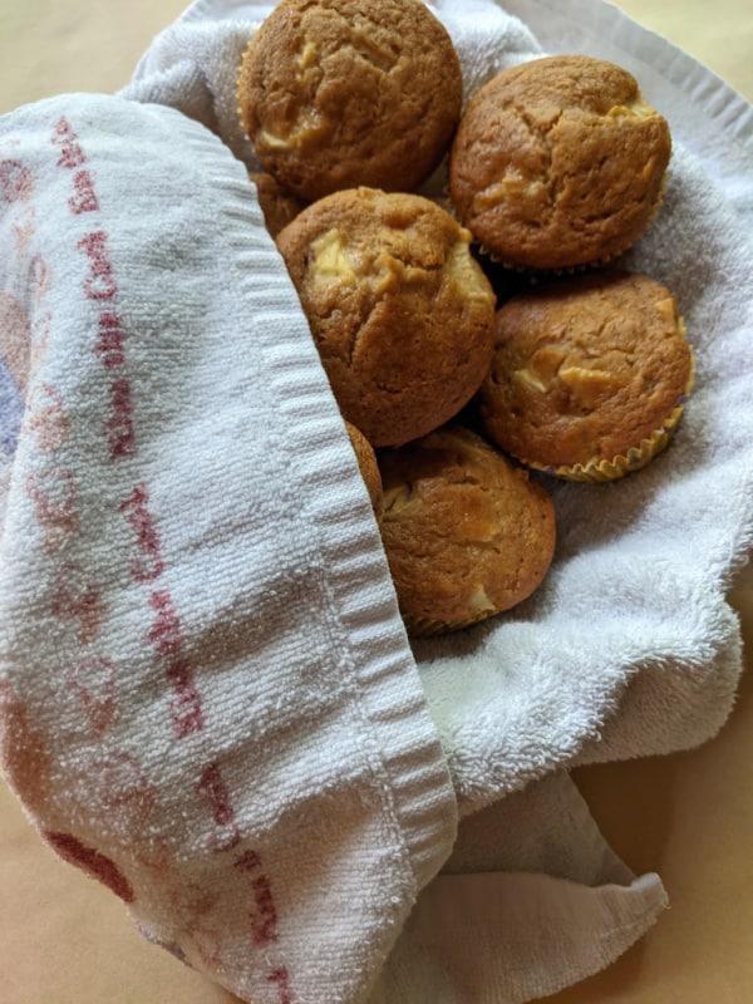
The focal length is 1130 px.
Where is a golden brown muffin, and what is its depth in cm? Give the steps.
Location: (390, 309)
Opposite edges: (348, 191), (436, 427)
Apparent size = √((436 - 348)² + (427 - 191)²) = 252 px
Real size ≈ 7.2 cm
Depth = focal length · real size / apparent size = 1130 · 7.2 / 252 = 32.3 cm
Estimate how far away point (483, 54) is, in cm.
36.9
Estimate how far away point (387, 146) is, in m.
0.345
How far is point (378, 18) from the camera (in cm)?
33.9
